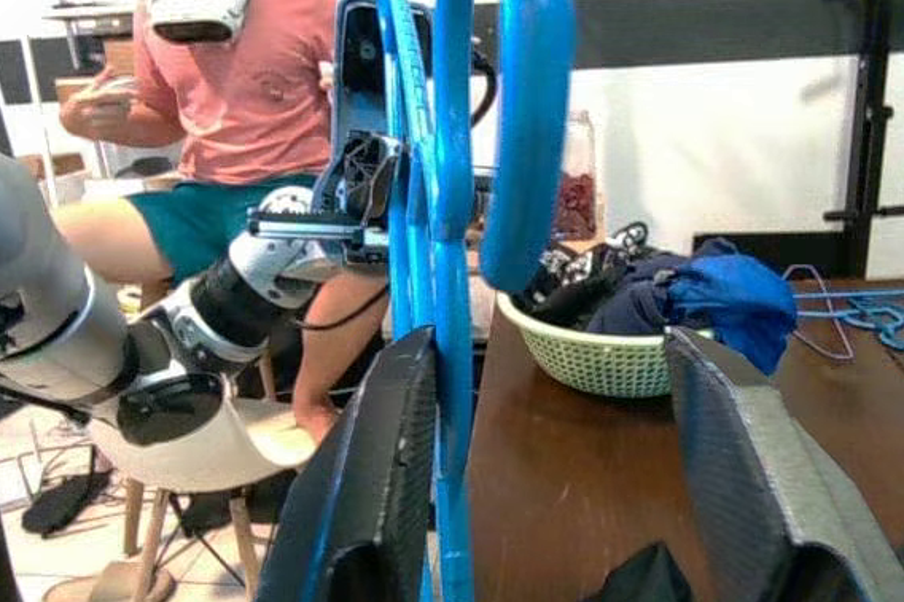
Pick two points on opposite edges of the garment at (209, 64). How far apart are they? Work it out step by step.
Real size ~ 33.3 cm
Edges: (136, 61), (317, 70)
Size in pixels = sqrt((317 - 136)**2 + (70 - 61)**2) = 181 px
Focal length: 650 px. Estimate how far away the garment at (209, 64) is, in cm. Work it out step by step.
Distance from the camera = focal length * real size / size in pixels = 650 * 33.3 / 181 = 119.6 cm
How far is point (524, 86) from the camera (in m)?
0.064
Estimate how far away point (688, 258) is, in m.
0.683
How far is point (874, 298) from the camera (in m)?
0.821
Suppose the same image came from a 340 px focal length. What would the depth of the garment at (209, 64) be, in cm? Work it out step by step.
Distance from the camera = focal length * real size / size in pixels = 340 * 33.3 / 181 = 62.6 cm
